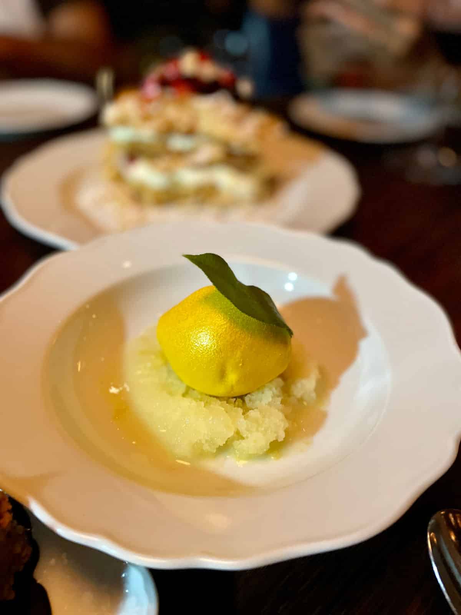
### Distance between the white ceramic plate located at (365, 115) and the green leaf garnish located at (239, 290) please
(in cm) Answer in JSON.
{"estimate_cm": 41.5}

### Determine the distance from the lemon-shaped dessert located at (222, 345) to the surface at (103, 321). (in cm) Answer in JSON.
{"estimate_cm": 8.1}

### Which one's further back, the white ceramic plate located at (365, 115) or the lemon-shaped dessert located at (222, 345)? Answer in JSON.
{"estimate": "white ceramic plate"}

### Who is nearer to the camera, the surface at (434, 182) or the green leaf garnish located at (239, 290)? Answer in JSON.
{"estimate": "green leaf garnish located at (239, 290)"}

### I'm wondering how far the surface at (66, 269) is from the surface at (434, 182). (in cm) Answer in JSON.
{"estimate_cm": 33.2}

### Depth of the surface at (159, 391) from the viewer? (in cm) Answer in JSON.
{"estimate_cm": 36.2}

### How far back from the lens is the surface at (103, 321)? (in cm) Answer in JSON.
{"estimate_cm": 39.7}

